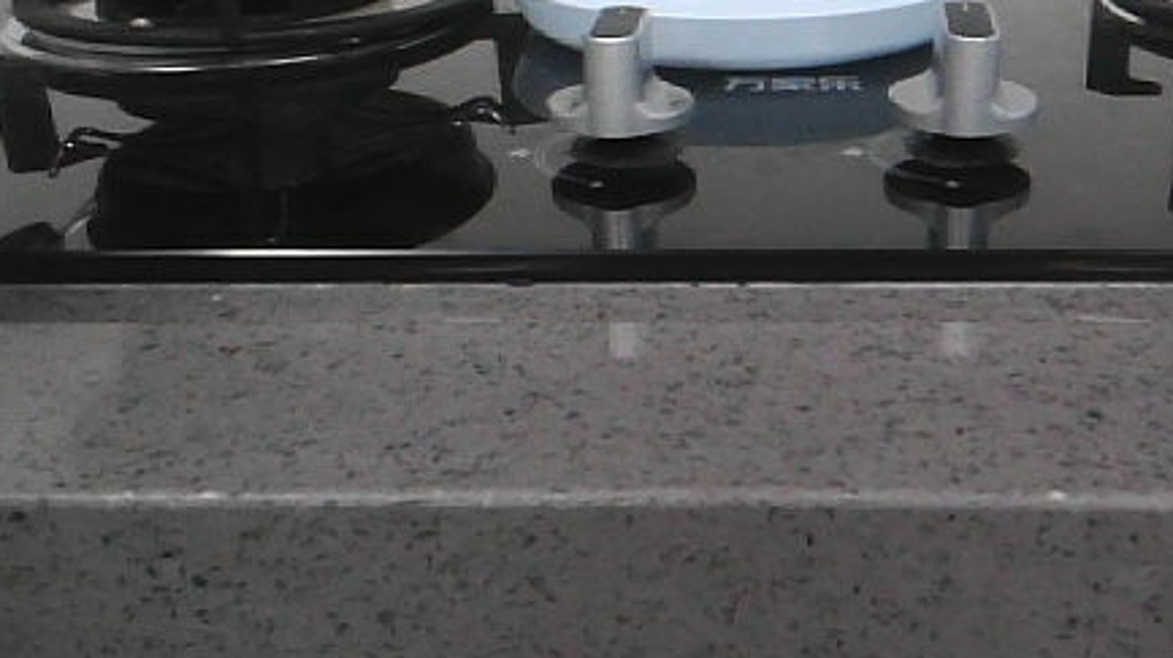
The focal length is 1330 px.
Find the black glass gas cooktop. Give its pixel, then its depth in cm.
(510, 147), 84.3 cm
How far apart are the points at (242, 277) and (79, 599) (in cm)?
9.2
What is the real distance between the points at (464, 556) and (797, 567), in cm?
6.0
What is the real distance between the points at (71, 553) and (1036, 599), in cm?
17.4
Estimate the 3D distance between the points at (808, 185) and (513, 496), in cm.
63.0
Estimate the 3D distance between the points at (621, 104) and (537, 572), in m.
0.148
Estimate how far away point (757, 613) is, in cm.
24.3
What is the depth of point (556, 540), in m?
0.238
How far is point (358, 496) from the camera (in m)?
0.236
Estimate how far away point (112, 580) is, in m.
0.243
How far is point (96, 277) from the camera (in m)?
0.317
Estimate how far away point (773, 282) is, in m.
0.313
